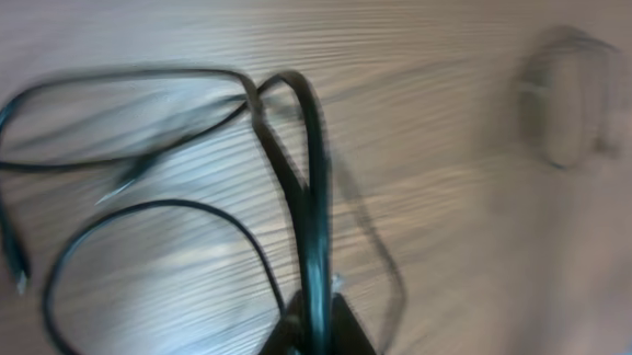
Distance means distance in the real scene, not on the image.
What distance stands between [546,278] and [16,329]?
1.904ft

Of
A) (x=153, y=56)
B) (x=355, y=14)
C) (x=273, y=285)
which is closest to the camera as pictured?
(x=153, y=56)

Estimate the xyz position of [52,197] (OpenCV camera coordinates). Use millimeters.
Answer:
(-171, 13, 232)

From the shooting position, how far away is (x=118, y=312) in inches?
9.91

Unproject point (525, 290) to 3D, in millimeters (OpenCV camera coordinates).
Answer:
(283, 154, 470)

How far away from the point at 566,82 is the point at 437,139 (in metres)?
0.27

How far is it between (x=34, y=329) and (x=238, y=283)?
0.13 metres

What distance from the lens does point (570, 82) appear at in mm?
500

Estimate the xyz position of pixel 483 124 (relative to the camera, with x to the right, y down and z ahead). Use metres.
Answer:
(0.199, -0.063, 0.418)

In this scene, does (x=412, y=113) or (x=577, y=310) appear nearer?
(x=412, y=113)

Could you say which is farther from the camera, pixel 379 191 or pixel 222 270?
pixel 379 191

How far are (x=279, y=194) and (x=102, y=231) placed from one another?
13.2 centimetres

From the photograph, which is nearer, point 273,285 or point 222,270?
point 222,270

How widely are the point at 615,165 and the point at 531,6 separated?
314mm

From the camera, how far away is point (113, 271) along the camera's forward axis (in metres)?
0.25

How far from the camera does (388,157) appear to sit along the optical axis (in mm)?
355

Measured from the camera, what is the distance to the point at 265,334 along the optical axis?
0.994ft

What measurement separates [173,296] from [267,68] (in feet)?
0.64

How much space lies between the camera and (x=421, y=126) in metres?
0.37

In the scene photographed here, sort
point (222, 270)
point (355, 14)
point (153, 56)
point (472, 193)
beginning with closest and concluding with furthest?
point (153, 56), point (222, 270), point (355, 14), point (472, 193)

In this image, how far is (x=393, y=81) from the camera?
0.35 metres

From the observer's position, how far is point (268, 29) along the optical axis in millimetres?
295

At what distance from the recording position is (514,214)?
1.483ft
